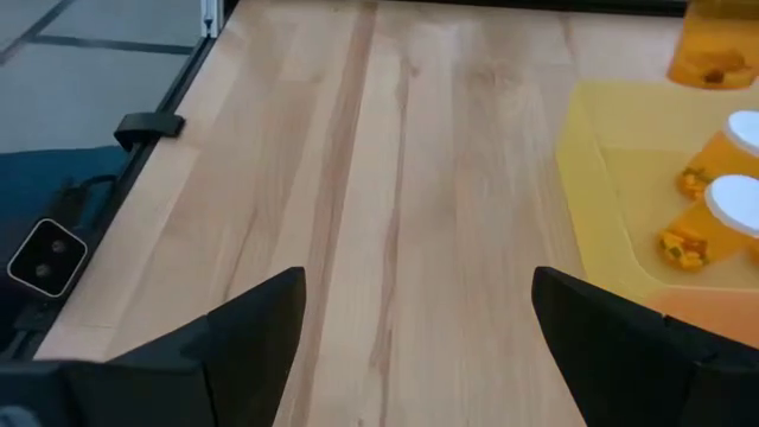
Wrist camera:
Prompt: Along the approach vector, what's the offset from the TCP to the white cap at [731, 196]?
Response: 14 centimeters

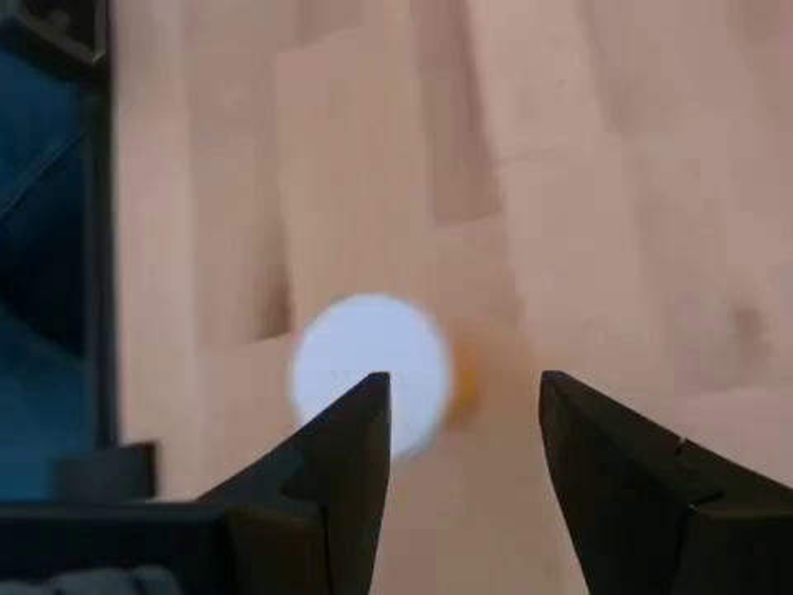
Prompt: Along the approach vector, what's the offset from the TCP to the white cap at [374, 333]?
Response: 5 centimeters

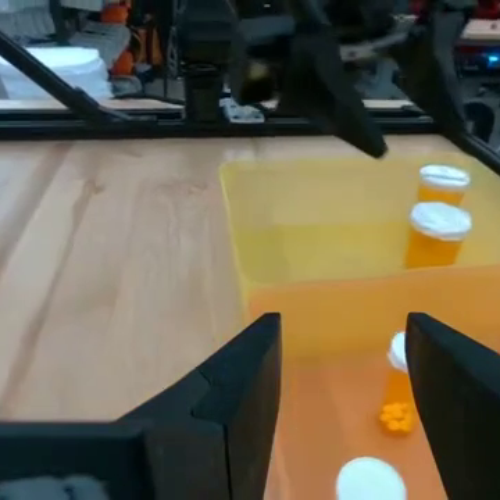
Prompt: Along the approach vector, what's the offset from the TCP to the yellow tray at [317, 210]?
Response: 34 centimeters

